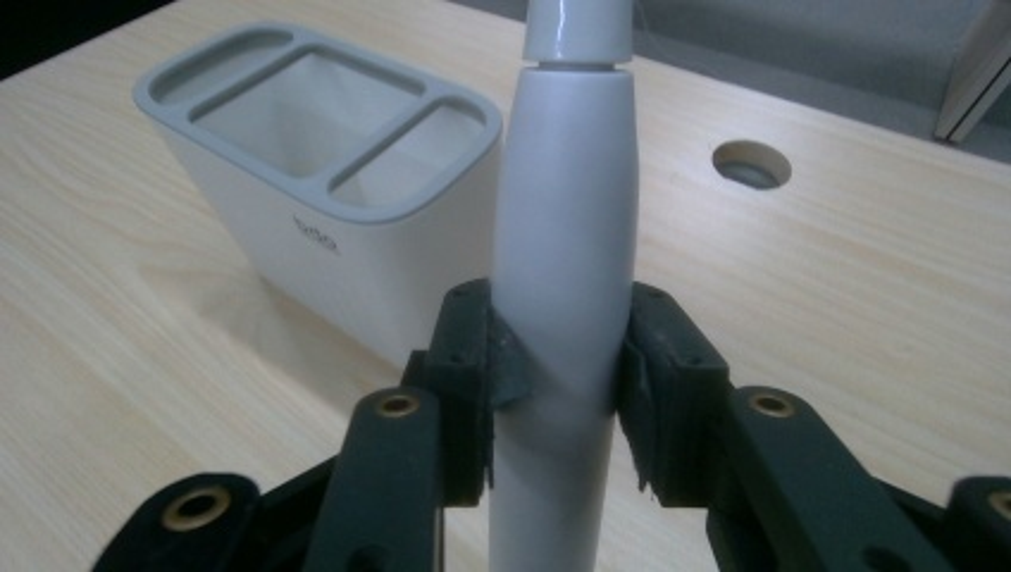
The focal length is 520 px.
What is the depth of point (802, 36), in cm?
167.3
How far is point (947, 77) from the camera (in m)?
1.521
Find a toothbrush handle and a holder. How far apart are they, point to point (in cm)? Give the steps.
Toothbrush handle: pixel (563, 296), depth ~ 8.4 cm
Holder: pixel (323, 179), depth ~ 16.9 cm
Gap across the image ~ 7.8 cm
Depth gap = 16.9 - 8.4 = 8.5 cm
Straight-line distance = sqrt(gap across the image**2 + depth gap**2) = sqrt(7.8**2 + 8.5**2) = 11.5 cm
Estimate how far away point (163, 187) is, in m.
0.339
